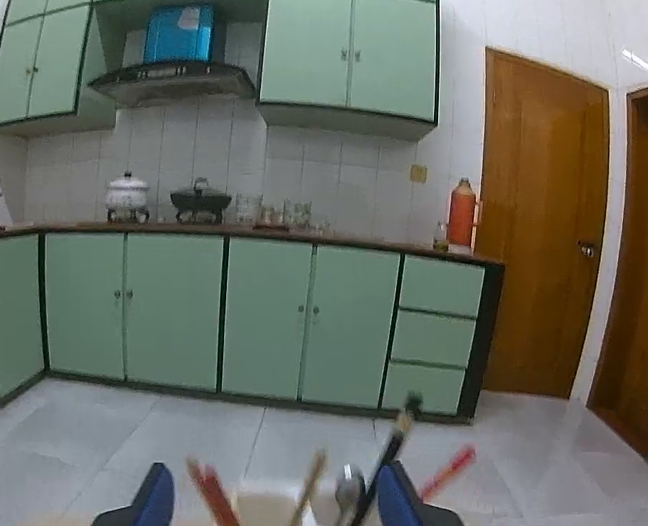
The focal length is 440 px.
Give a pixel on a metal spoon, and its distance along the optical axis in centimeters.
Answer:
(347,499), 35.5 centimeters

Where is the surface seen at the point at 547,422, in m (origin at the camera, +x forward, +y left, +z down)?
(2.063, -1.259, 0.803)

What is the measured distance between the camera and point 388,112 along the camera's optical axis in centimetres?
184.4

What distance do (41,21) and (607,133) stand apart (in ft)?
10.933

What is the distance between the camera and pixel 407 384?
187.5cm

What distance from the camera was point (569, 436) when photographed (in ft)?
6.235

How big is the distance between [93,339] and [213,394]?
65.0 cm

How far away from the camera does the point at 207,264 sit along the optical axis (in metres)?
1.822

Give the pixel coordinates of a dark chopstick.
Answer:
(390, 449)

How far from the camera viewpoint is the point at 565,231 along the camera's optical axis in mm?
2344

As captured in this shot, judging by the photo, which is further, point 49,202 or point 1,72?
point 49,202

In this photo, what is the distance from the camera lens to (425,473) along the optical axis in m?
1.473

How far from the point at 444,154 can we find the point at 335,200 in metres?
0.660

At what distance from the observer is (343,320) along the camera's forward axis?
184.5 centimetres

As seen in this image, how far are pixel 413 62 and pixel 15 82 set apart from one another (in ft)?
6.643

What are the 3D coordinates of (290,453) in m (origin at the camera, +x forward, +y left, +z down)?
(1.526, 0.119, 0.712)

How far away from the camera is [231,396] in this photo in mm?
1896

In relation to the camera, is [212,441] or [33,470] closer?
[33,470]

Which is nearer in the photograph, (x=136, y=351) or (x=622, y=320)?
(x=136, y=351)

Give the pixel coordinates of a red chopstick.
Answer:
[447, 474]
